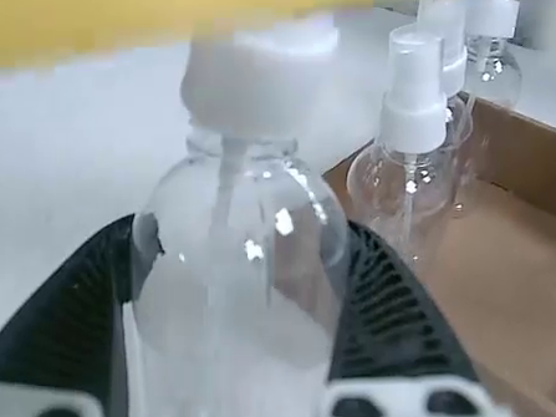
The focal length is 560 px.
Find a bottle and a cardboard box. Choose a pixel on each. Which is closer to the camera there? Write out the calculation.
Bottle: at (240, 253), depth ≈ 10.4 cm
Cardboard box: at (509, 278), depth ≈ 30.7 cm
Depths: 10.4 < 30.7
Answer: bottle
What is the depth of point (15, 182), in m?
0.387
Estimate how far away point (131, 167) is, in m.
0.397
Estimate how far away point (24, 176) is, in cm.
39.2
